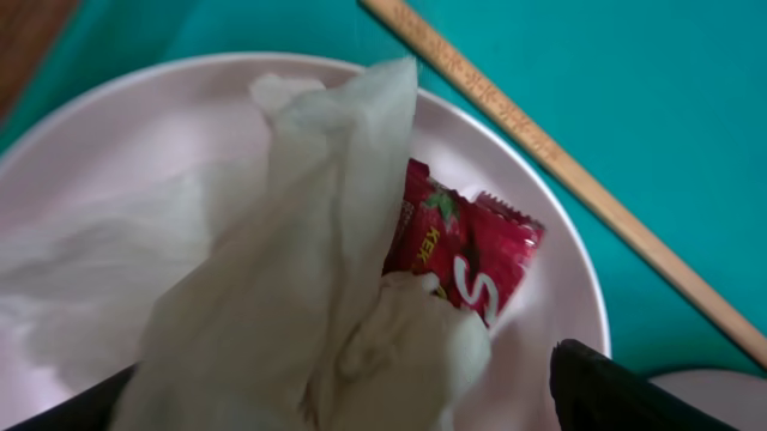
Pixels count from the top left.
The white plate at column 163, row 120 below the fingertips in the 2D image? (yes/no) no
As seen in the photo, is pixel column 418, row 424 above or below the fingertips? below
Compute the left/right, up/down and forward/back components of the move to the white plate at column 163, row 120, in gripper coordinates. 5.4 centimetres to the left / 5.2 centimetres up / 2.6 centimetres forward
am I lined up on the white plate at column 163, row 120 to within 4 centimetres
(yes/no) no
